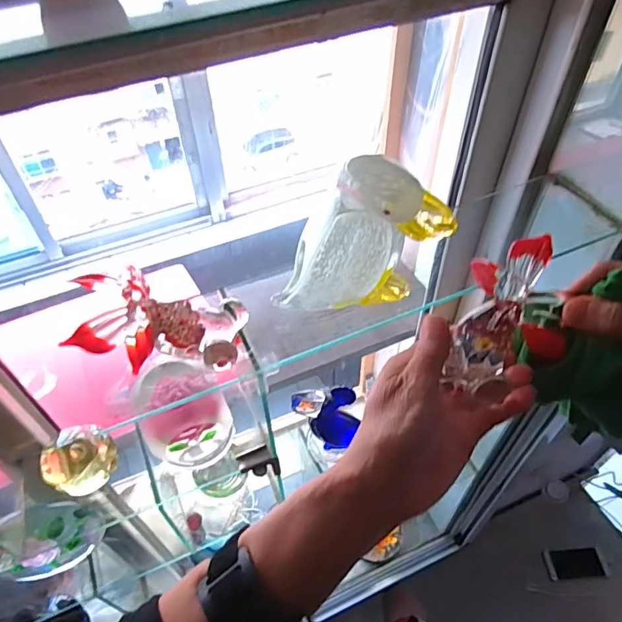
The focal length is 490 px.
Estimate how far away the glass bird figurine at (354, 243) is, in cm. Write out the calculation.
Edges: (396, 162), (306, 313)
Physical size ≈ 12.1 cm
Apparent size = √((396 - 306)² + (313 - 162)²) = 176 px
Depth = focal length × physical size / apparent size = 490 × 12.1 / 176 = 33.7 cm
